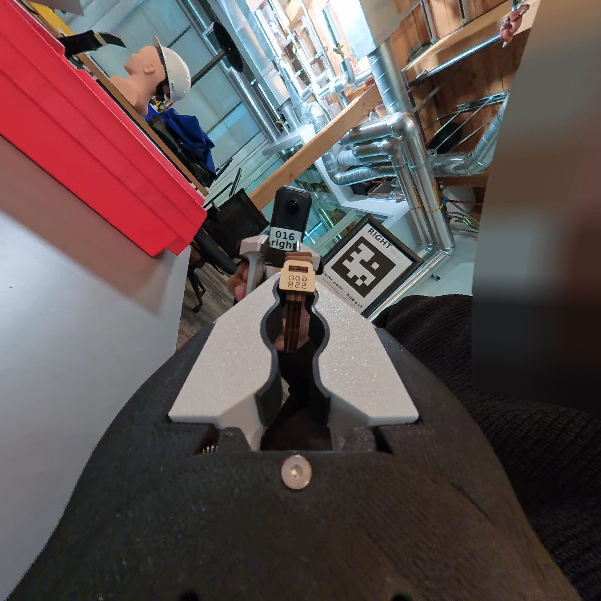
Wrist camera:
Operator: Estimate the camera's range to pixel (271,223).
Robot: 0.31 m.
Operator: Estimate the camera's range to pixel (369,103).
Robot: 2.69 m.
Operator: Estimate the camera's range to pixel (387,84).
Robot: 2.27 m.
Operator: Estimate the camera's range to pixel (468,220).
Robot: 2.92 m.
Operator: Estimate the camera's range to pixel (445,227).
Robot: 2.78 m.
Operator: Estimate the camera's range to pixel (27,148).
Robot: 0.27 m.
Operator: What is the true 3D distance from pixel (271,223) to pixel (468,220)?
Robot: 3.37 m.
